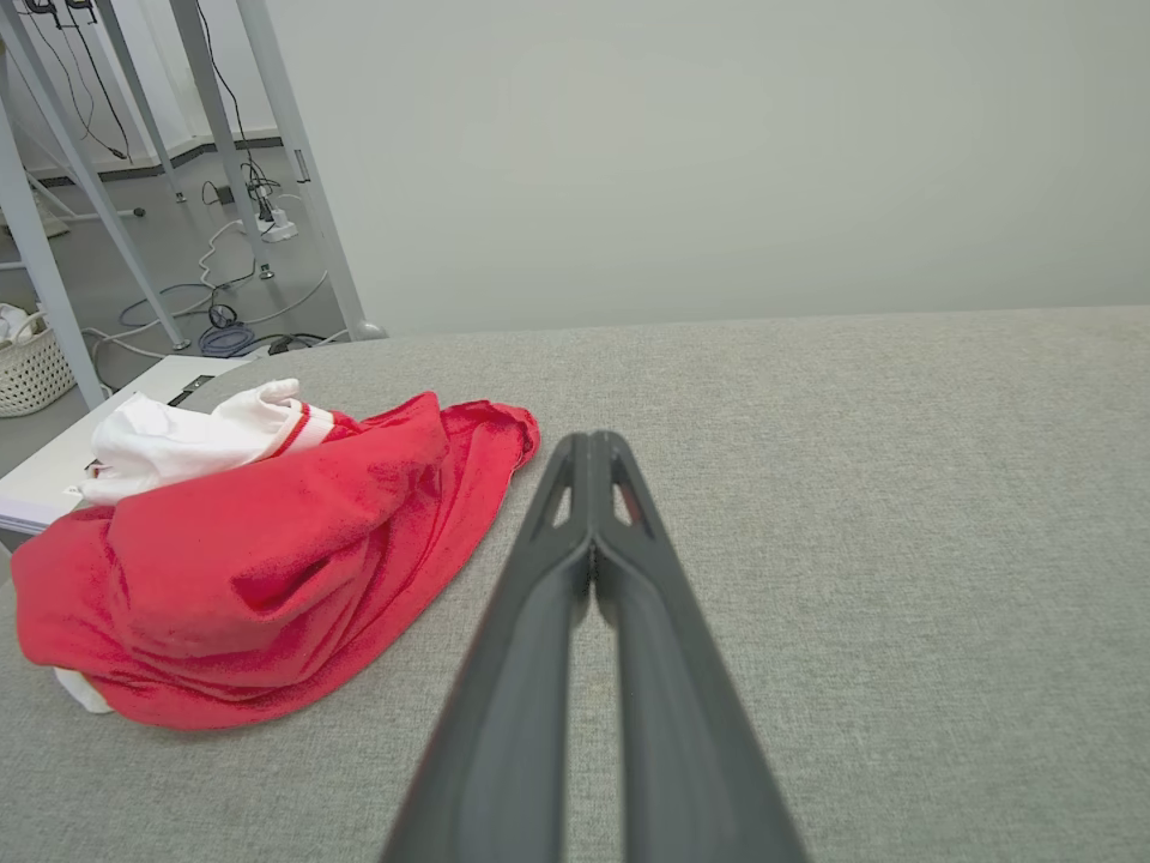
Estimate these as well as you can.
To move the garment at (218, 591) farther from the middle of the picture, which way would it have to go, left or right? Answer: left
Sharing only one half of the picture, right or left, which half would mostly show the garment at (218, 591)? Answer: left
